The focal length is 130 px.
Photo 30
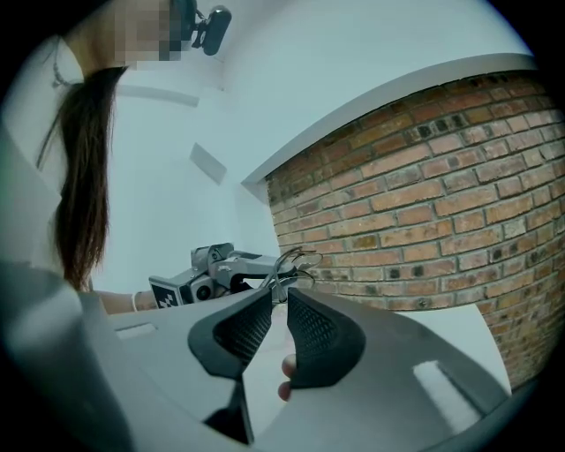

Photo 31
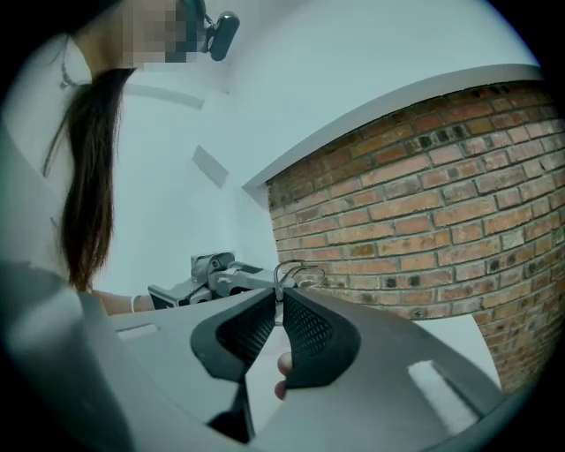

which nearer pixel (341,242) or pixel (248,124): pixel (341,242)
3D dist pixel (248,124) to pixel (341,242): 28 inches
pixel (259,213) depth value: 28 inches
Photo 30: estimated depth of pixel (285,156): 20 inches
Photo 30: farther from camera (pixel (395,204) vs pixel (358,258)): pixel (358,258)
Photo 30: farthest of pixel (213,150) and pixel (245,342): pixel (213,150)
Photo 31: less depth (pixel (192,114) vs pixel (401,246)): pixel (401,246)
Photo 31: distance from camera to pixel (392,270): 14 inches
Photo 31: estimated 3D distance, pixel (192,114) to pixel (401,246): 48 inches
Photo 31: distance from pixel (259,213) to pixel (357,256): 20 inches
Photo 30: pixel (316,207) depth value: 21 inches
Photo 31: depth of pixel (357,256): 17 inches
